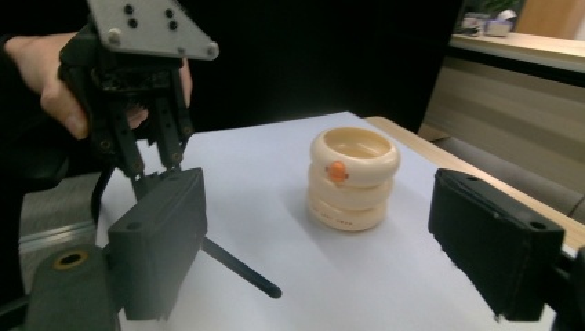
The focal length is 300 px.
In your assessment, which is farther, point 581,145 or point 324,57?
point 581,145

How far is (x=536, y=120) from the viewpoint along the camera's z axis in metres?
1.270

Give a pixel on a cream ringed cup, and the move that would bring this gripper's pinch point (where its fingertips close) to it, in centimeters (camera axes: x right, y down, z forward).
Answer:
(352, 178), offset (5.4, 0.8, 19.9)

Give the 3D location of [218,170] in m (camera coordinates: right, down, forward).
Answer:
(-0.114, 0.008, 0.466)

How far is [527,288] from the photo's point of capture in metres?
0.066

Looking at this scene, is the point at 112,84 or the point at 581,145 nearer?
the point at 112,84

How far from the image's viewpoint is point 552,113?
1.215m

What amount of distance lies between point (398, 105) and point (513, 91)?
1.719ft

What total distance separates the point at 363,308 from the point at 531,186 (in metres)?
1.519

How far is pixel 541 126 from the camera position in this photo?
1.257m

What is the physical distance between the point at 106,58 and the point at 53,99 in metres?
0.045

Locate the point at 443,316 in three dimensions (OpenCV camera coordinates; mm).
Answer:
(137, 137, 268)

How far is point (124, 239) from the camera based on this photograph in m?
0.063

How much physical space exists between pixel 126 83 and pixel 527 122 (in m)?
1.591

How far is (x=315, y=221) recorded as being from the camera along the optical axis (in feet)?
1.223

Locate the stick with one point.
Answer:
(242, 272)

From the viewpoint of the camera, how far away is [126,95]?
19.3cm

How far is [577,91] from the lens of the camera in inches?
44.84

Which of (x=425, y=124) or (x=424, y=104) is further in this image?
(x=425, y=124)
